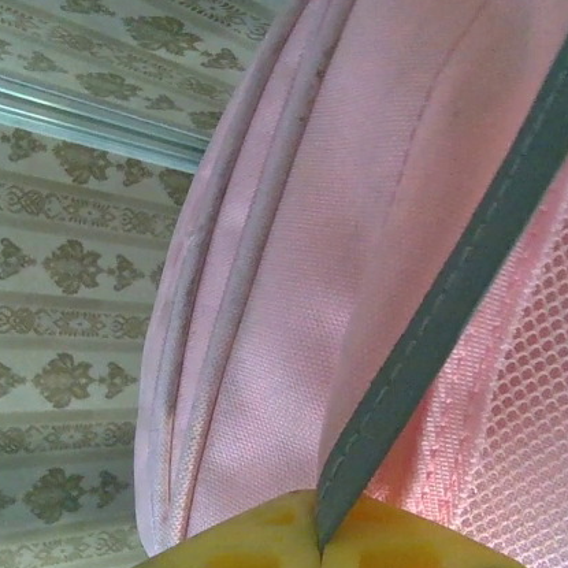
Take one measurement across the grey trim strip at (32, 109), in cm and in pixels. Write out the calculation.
Physical size ≈ 5.1 cm
Edges: (27, 129), (39, 87)
Size in pixels = √((39 - 27)² + (129 - 87)²) = 44 px
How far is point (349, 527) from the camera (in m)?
0.07
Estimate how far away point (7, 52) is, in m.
0.53
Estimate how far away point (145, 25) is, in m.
0.47
